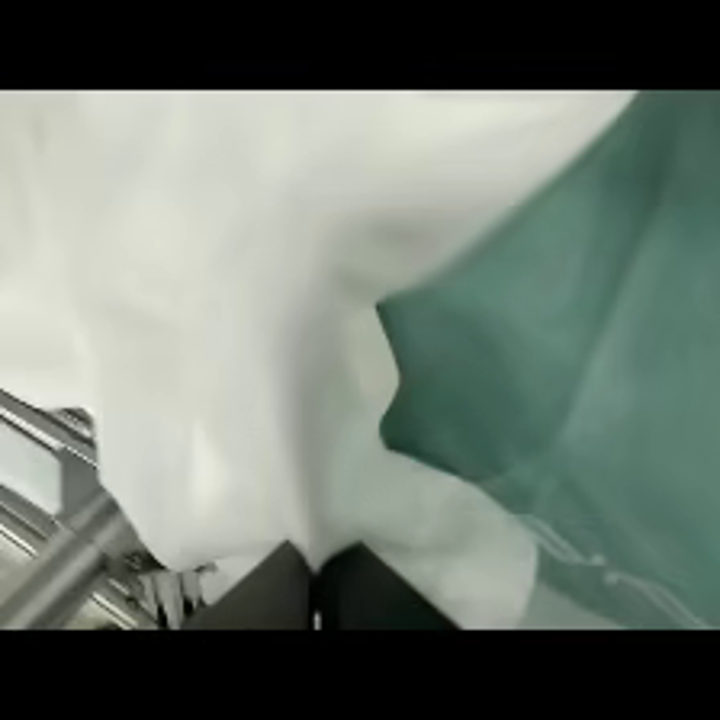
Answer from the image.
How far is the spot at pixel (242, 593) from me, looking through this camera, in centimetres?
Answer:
Roughly 14.6 cm from the viewpoint.
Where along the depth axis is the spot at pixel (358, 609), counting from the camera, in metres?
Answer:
0.142 m, roughly.
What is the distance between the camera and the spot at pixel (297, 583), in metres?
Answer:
0.153 m, roughly.
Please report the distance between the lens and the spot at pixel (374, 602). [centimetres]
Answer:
I'd say 14.3 cm.
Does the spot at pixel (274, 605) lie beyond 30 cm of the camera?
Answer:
no
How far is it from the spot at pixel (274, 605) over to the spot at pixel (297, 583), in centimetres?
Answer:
About 1.3 cm, straight-line.
